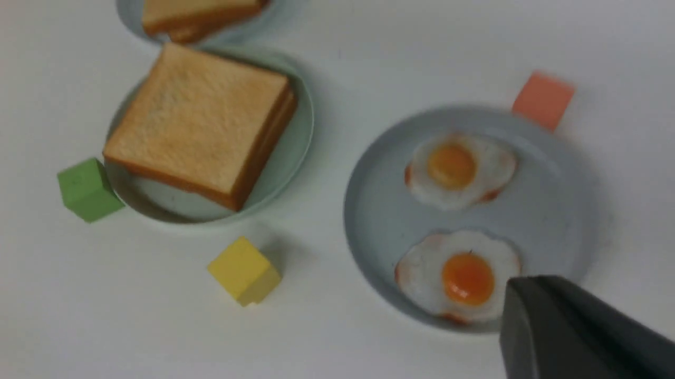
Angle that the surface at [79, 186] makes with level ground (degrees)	0 degrees
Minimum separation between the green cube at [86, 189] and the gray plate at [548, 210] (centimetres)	19.2 cm
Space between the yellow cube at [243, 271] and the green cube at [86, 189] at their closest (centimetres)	11.8 cm
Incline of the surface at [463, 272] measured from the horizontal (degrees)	3 degrees
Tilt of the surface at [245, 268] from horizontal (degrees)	0 degrees
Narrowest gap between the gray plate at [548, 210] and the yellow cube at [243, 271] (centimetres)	5.7 cm
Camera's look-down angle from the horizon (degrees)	62 degrees
